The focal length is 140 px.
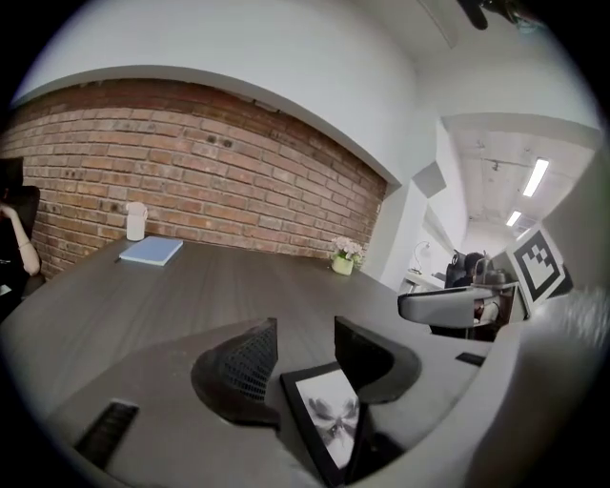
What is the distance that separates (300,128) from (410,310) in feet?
2.722

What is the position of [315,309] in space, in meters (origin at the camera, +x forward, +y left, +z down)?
(0.358, -0.025, 0.169)

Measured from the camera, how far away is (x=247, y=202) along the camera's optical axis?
60.6 centimetres

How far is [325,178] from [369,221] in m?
0.492

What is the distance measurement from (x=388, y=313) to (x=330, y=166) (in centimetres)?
76.3

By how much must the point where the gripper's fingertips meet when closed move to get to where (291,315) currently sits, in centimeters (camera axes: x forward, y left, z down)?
(19.6, 4.3, 10.8)

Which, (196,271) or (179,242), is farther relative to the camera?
(179,242)

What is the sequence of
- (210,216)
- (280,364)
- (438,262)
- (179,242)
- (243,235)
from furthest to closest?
(438,262) > (243,235) > (210,216) > (179,242) > (280,364)

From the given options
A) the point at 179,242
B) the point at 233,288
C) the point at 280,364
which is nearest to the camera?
the point at 280,364

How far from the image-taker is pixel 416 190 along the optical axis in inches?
35.86

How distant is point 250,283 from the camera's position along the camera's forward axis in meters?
0.386

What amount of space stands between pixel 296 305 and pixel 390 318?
0.980 ft

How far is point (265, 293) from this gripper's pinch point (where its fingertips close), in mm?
290

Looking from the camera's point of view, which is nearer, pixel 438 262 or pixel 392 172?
pixel 392 172

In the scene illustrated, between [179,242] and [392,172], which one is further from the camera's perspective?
[392,172]

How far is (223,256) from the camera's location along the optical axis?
1.622 ft

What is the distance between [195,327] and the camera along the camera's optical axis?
18.7 cm

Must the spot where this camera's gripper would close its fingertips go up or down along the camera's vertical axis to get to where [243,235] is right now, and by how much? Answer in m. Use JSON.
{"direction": "up", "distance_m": 0.096}

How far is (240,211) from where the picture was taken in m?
0.602

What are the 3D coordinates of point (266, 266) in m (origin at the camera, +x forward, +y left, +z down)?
(0.540, 0.155, 0.083)

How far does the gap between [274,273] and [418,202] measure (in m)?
1.208

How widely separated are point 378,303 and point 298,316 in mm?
335

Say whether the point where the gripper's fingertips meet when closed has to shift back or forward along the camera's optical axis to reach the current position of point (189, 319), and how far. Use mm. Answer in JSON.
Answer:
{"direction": "forward", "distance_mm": 84}

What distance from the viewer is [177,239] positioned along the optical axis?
1.496 feet

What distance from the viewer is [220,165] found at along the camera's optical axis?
508 millimetres

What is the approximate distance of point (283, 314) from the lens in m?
0.304

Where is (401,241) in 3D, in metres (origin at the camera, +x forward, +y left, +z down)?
(0.964, -0.713, -0.026)
